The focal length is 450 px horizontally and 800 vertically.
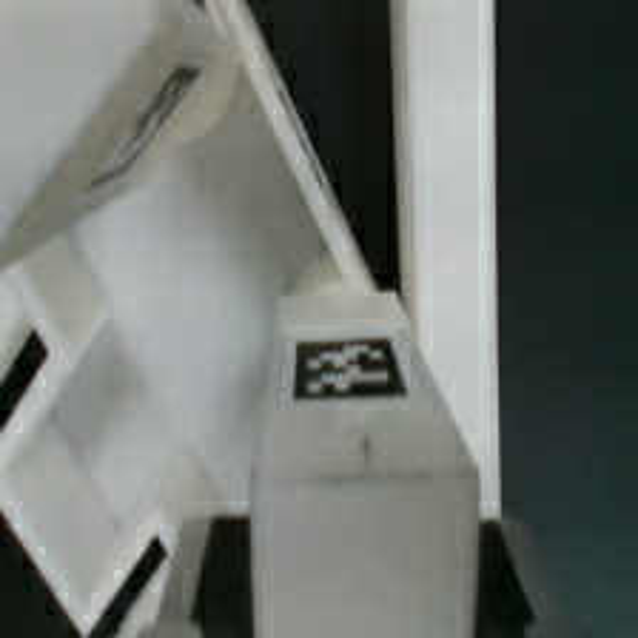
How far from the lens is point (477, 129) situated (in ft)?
0.357

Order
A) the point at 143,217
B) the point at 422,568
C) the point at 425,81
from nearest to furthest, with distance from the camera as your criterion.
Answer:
the point at 422,568 < the point at 425,81 < the point at 143,217

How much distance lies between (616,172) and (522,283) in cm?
3.4

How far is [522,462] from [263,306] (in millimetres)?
94

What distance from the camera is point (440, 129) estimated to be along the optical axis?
109 millimetres

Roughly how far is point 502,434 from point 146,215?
0.123m

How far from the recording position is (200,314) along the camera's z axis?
0.143m

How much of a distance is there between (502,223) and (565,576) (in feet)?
0.257

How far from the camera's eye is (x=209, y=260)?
5.54 inches

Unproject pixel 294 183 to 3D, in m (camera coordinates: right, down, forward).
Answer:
(-0.009, -0.022, 0.137)

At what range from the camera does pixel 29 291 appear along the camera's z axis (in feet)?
0.394

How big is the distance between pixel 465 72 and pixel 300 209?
53 mm

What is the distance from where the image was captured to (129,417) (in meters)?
0.150

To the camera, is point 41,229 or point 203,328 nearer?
point 41,229

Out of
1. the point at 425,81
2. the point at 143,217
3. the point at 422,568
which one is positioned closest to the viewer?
the point at 422,568

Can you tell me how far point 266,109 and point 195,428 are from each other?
7.0 cm

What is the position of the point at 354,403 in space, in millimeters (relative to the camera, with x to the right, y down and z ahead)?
(5, 8, 69)

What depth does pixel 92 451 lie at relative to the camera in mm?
152

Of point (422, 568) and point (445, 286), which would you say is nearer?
point (422, 568)

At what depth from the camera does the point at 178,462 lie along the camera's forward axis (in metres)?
0.143

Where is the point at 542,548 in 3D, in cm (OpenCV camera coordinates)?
(7.8, 4.7, 16.1)

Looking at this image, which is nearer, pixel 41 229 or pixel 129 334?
pixel 41 229

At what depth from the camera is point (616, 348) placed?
150mm
